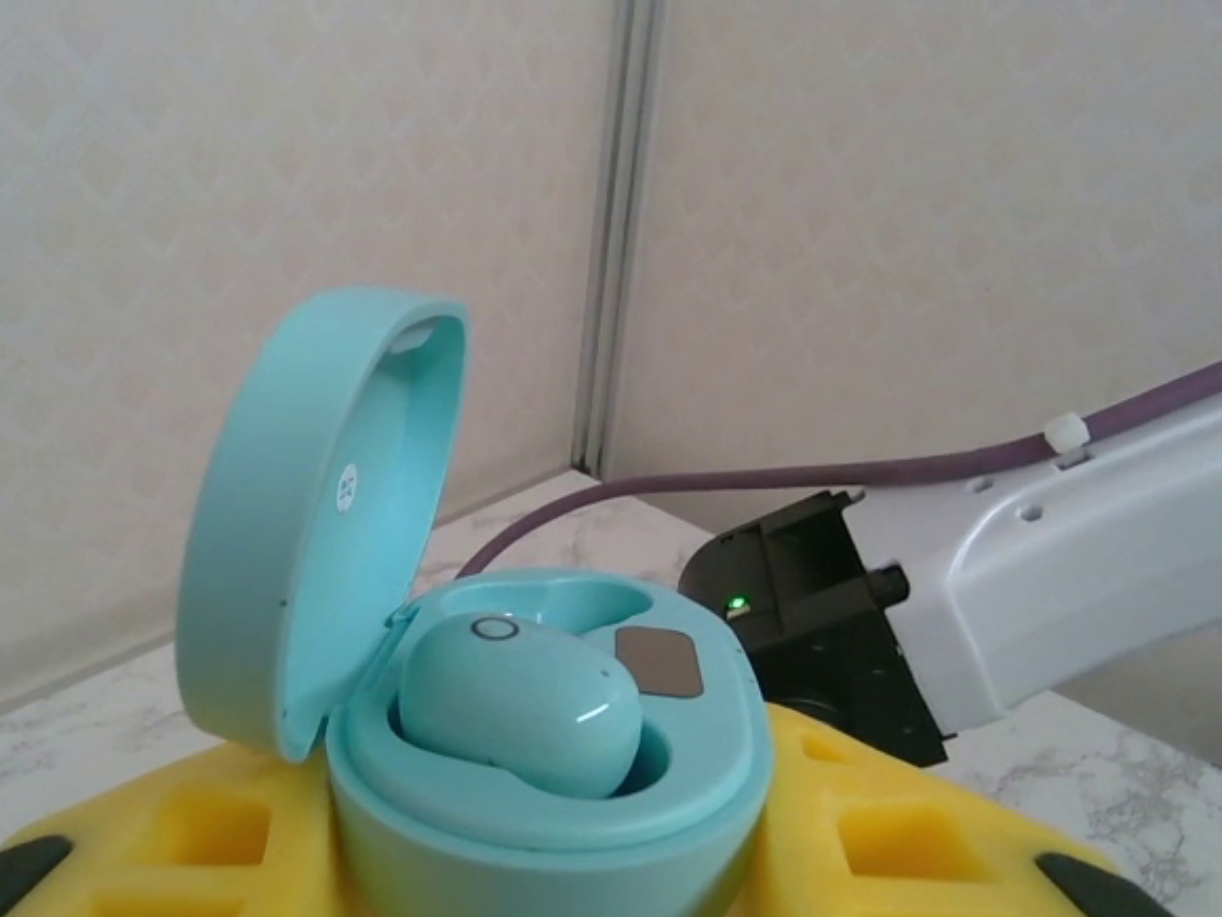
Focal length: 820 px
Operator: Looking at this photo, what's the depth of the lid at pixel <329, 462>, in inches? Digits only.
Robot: 2.1
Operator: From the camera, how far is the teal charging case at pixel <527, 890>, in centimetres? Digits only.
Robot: 5.8
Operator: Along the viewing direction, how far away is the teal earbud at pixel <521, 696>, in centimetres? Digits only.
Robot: 6.5
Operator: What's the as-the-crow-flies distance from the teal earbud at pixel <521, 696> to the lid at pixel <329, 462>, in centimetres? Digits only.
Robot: 2.5
